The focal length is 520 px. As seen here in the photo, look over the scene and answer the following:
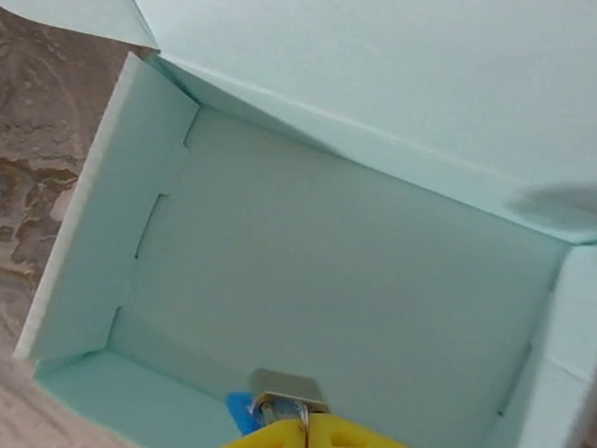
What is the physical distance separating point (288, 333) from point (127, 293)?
0.203ft

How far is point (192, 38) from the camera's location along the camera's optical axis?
141 mm

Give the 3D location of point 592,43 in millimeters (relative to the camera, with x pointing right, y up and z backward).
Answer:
(48, 29, -85)

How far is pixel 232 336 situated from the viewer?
189 millimetres

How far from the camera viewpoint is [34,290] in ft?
0.666

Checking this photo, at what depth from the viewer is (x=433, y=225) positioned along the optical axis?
0.598 ft

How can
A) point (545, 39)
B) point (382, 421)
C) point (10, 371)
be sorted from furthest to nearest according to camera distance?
1. point (10, 371)
2. point (382, 421)
3. point (545, 39)

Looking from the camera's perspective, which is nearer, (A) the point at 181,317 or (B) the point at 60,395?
(B) the point at 60,395

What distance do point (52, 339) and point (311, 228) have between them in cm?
9.3

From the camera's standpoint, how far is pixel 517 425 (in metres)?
0.159

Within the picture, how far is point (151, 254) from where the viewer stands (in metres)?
0.195

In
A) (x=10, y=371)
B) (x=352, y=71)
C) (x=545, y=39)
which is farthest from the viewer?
(x=10, y=371)

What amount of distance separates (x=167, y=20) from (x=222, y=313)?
0.101 m

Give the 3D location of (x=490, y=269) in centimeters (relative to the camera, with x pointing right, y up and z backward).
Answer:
(6.6, -1.6, -17.8)

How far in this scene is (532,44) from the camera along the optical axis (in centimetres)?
9.1

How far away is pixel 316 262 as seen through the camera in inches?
7.37

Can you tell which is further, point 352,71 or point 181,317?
point 181,317

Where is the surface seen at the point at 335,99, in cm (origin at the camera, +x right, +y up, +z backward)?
(1.0, 3.3, -14.2)

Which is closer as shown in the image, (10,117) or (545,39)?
(545,39)

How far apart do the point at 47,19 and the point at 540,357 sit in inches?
6.94

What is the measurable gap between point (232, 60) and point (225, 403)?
11.8 centimetres

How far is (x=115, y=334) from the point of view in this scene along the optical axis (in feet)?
0.635

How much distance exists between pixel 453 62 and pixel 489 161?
42 millimetres
